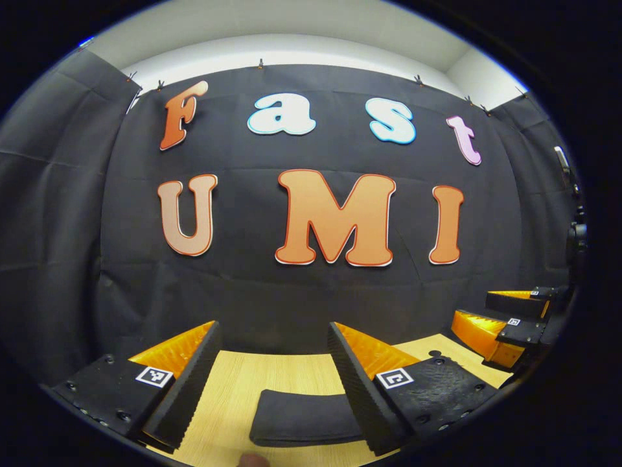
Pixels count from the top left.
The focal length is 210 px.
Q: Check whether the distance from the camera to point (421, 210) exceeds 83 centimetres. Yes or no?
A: No
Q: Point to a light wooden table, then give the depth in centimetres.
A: (263, 376), 48.2 centimetres
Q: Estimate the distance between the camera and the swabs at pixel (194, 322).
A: No swabs visible
